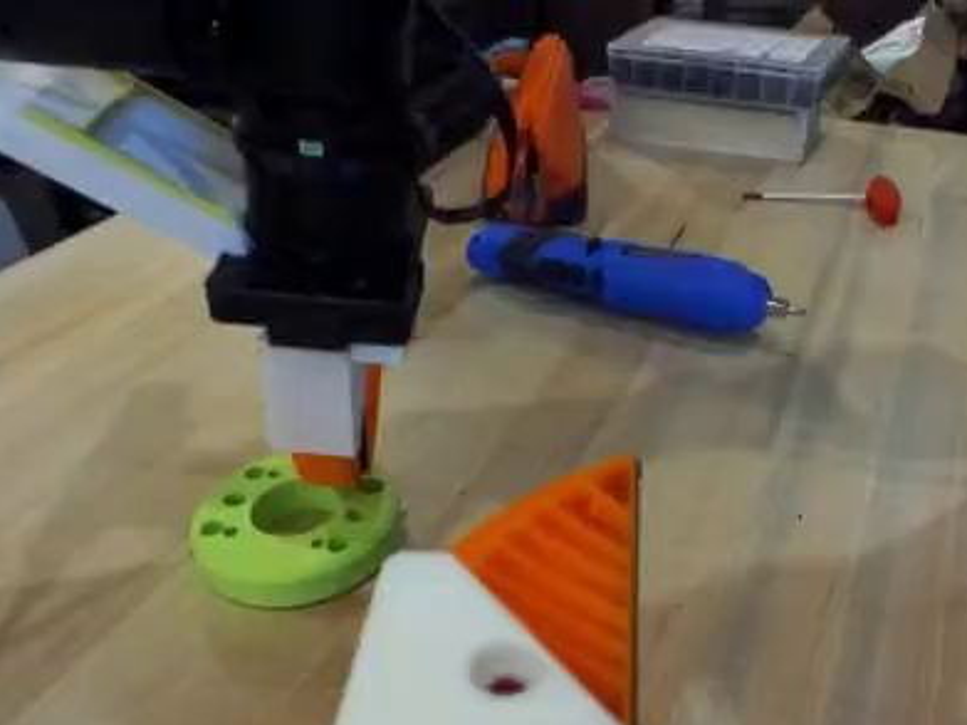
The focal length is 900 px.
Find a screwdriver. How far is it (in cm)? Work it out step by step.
Pixel: (696, 293)
Endpoints: (468, 246), (802, 313)
Apparent size = √((802 - 468)² + (313 - 246)²) = 341 px
True size ≈ 22.6 cm
Depth = focal length · true size / apparent size = 900 · 22.6 / 341 = 59.6 cm
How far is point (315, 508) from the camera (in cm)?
42.2
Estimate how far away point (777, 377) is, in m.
0.532
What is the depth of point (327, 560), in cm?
37.5
